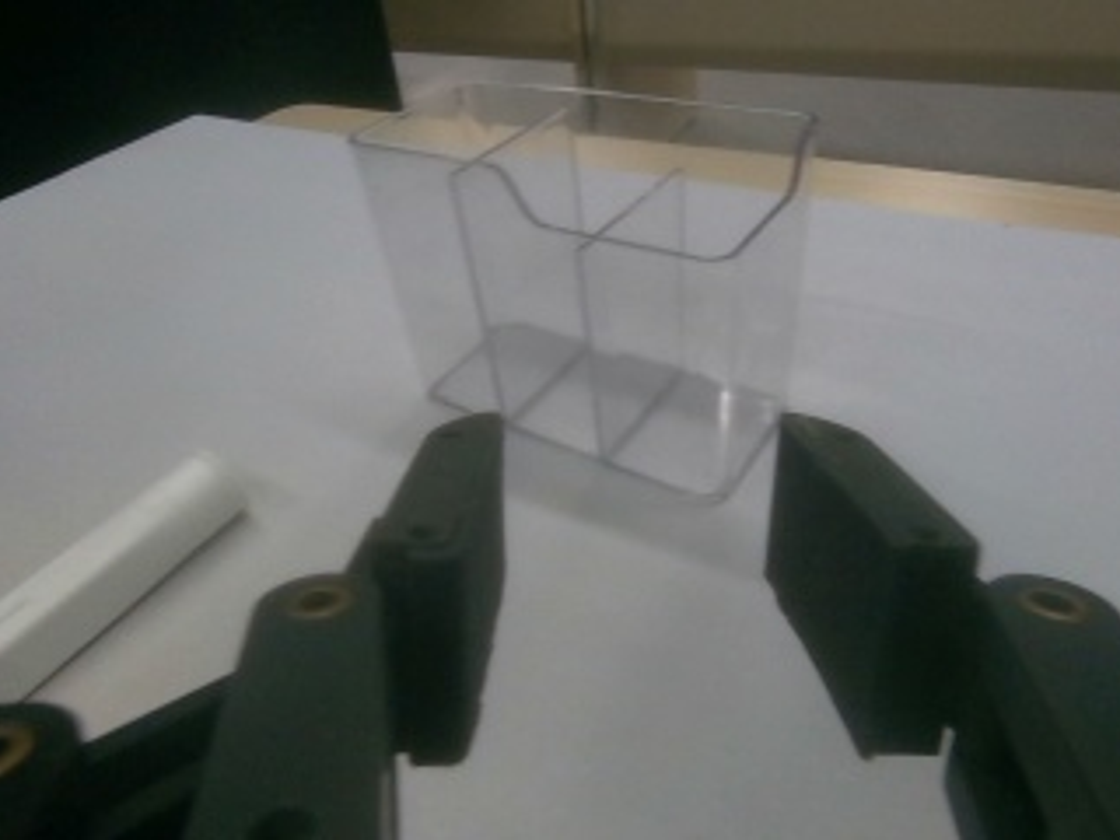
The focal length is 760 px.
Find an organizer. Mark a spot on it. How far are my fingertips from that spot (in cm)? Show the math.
Where the fingertips would meet: pixel (629, 464), depth ≈ 11.2 cm
Organizer: pixel (589, 211), depth ≈ 29.2 cm
Forward = object depth - fingertip depth = 29.2 - 11.2 = 18.0 cm
Right of the fingertips ≈ -0.1 cm
Down from the fingertips ≈ -8.7 cm
Total distance = sqrt(forward^2 + right^2 + down^2) = sqrt(18.0^2 + (-0.1)^2 + (-8.7)^2) = 20.0 cm
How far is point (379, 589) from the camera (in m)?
0.071
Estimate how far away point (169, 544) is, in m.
0.233
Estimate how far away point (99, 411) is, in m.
0.315
